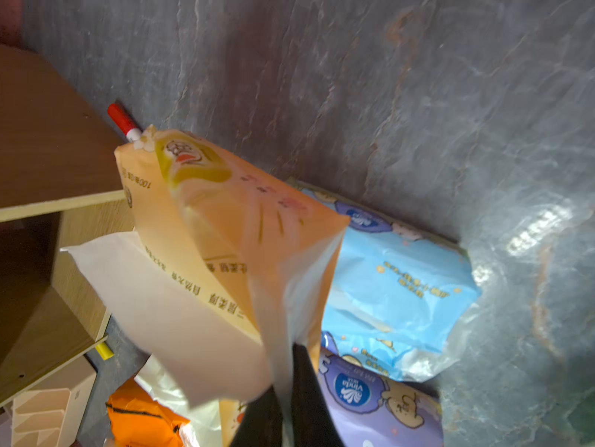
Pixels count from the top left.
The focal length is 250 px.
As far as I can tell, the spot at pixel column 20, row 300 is 15 inches from the camera.
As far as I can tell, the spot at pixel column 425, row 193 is 7 inches from the camera.
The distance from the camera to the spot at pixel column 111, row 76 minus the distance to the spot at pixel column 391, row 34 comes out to 4 inches.
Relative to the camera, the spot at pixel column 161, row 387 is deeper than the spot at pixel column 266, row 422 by 7 inches.
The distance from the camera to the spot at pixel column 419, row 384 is 9 inches.
